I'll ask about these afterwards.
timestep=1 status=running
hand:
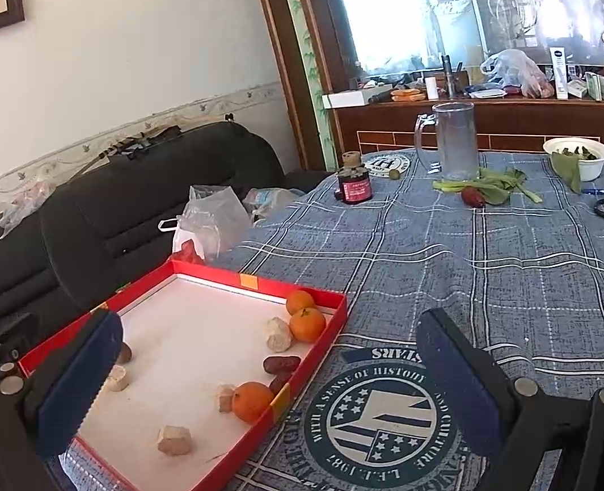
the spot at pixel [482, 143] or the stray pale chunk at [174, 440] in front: the stray pale chunk at [174, 440]
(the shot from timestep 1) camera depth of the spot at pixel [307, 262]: 477 mm
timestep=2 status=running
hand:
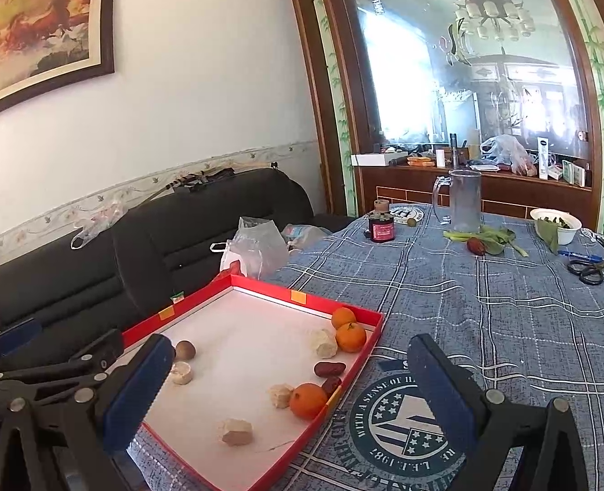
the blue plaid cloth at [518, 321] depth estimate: 282 mm
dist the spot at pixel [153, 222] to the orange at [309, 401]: 1072 mm
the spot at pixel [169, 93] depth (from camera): 1161 mm
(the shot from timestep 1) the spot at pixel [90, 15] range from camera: 1004 mm
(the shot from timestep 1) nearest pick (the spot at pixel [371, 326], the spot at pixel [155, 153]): the spot at pixel [371, 326]
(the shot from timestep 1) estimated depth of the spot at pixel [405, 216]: 528 mm
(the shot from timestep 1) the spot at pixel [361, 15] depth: 1334 mm
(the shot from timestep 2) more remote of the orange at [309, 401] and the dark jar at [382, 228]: the dark jar
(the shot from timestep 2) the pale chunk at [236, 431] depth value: 180 mm
